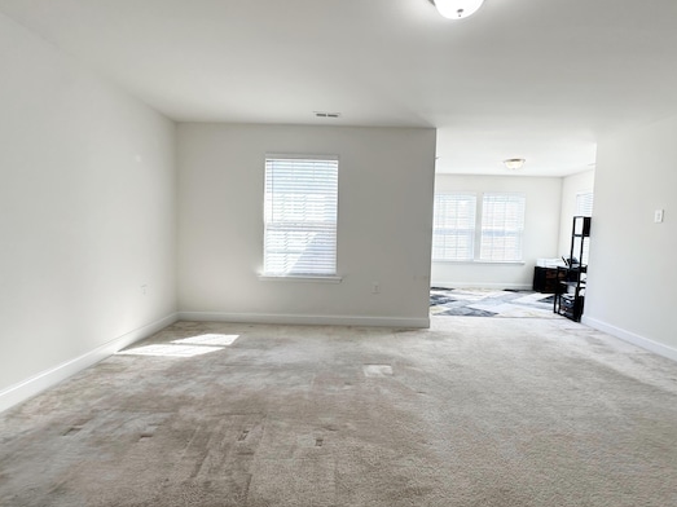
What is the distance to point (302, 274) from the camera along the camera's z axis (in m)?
4.57

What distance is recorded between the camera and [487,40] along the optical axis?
2.27 metres

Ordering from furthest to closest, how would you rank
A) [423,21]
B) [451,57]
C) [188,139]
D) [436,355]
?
[188,139], [436,355], [451,57], [423,21]

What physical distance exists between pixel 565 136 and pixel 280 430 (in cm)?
474

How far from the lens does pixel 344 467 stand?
5.89 feet

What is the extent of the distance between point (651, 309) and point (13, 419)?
558cm

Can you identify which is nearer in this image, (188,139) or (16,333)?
(16,333)

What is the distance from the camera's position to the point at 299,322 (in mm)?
4538

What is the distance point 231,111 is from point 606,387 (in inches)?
174

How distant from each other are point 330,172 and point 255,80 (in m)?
1.60

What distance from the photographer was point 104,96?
3206 millimetres

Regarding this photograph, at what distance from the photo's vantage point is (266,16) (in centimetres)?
214

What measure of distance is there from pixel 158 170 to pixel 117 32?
1844 millimetres

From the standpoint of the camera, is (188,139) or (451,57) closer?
(451,57)

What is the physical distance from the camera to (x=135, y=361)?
10.6 feet

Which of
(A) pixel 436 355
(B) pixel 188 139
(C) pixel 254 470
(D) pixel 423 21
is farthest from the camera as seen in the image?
(B) pixel 188 139

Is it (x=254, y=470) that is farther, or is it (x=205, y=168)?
(x=205, y=168)

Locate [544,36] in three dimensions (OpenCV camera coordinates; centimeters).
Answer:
(129, -135, 220)

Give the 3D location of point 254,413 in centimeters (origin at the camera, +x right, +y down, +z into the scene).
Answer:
(-54, 103, 233)

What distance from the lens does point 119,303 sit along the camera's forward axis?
11.5ft

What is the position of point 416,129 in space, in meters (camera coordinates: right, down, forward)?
(0.96, -1.51, 4.36)

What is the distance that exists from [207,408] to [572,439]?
2269 mm

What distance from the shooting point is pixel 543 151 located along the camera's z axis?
17.6 ft
